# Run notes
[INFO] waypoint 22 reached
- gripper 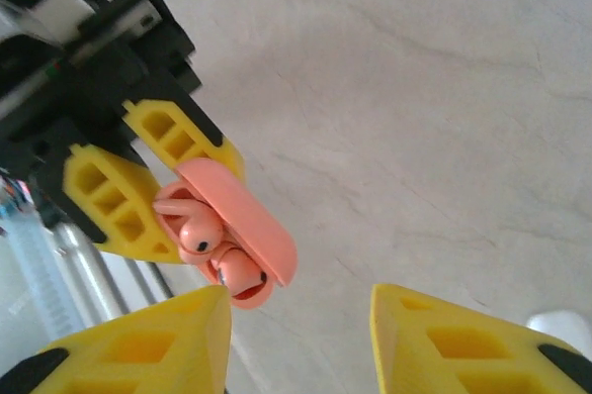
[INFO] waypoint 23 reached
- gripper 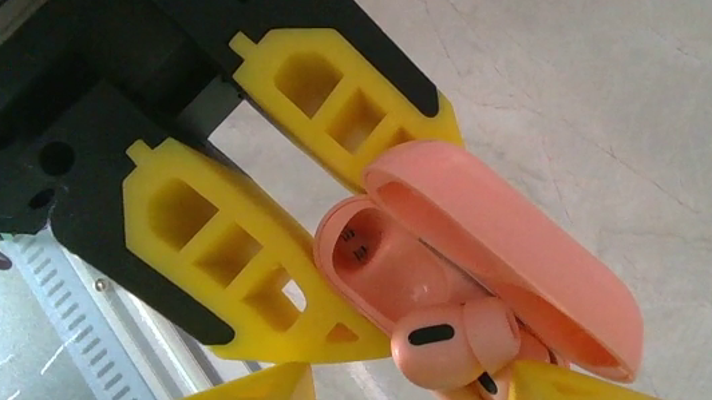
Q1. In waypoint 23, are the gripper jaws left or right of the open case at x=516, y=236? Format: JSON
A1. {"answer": "left"}

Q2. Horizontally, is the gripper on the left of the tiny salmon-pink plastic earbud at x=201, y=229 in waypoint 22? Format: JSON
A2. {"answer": false}

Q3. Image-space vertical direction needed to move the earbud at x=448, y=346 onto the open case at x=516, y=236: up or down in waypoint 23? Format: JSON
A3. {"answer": "up"}

